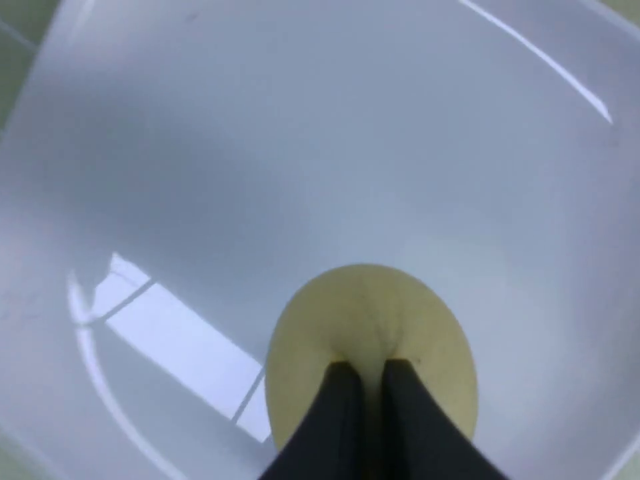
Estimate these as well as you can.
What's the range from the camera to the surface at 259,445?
24.6 cm from the camera.
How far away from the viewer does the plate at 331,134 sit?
The camera is 22.5 cm from the plate at 331,134.
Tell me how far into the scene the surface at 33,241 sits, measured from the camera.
I'd say 27.0 cm.
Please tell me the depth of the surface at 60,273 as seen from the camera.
About 27.2 cm.
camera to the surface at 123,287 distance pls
That's 26.3 cm.
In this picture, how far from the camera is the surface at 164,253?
Looks like 25.5 cm.
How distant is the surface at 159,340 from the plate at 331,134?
Looks like 11.5 cm.
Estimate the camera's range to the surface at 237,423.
The camera is 24.9 cm from the surface at 237,423.
